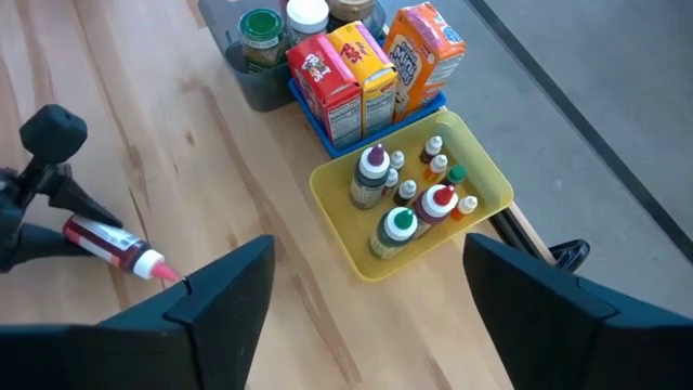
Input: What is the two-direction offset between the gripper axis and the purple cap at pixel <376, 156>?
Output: Right 0.7 inches, then down 1.0 inches
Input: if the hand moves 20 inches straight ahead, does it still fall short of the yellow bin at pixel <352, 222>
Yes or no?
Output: No
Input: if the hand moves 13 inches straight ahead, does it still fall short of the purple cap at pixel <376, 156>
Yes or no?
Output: No
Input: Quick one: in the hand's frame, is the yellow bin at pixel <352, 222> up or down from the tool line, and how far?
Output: Down 4.7 inches
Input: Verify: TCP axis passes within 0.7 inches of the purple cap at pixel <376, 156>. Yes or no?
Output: No
